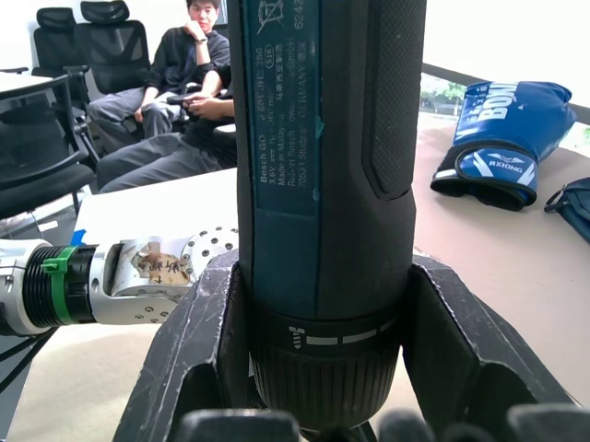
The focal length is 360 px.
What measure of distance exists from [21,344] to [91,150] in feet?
5.13

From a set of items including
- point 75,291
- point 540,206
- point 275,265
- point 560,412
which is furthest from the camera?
point 540,206

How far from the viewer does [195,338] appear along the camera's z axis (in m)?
0.06

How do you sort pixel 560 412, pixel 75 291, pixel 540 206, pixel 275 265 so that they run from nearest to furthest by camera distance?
1. pixel 560 412
2. pixel 275 265
3. pixel 75 291
4. pixel 540 206

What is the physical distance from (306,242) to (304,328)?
0.02 m

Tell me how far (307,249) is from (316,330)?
1.8 cm

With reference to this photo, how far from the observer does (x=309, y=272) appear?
0.225ft

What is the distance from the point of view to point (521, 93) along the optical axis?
1.842 feet

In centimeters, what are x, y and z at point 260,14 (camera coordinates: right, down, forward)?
(-0.6, -3.5, 6.1)

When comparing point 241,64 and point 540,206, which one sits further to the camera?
point 540,206

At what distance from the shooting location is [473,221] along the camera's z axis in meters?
0.46

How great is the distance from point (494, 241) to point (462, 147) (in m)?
0.18

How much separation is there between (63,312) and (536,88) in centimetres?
68.2

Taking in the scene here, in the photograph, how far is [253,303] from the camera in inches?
3.06

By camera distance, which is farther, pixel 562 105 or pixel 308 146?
pixel 562 105

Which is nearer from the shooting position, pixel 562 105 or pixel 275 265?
pixel 275 265

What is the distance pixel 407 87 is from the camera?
0.06 metres

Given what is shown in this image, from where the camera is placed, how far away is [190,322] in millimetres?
64

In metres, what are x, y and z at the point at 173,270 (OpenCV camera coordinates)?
(-0.081, 0.034, 0.242)

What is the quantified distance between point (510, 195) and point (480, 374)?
0.51 meters

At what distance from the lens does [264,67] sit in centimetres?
6.2

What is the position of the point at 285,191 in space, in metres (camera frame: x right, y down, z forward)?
(-0.002, -0.005, 0.066)

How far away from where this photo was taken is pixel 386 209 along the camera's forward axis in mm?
67
